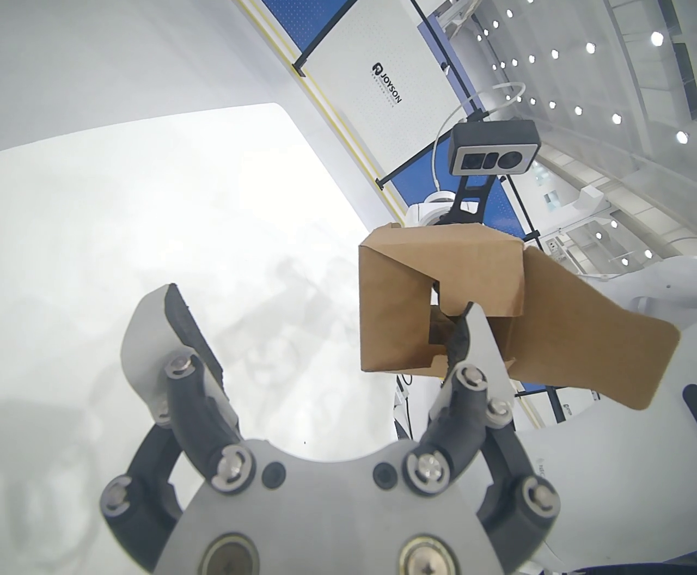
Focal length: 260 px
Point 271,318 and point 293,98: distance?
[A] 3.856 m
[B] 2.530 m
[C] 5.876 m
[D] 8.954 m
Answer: [B]
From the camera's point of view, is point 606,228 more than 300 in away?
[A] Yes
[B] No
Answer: [B]
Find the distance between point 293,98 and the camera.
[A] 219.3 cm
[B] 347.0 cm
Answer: [A]
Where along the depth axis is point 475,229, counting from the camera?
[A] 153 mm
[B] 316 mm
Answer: [A]
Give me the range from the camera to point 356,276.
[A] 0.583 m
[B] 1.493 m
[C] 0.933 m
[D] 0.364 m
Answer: [A]
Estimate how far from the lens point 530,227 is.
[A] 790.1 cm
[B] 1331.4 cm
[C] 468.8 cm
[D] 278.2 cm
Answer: [D]
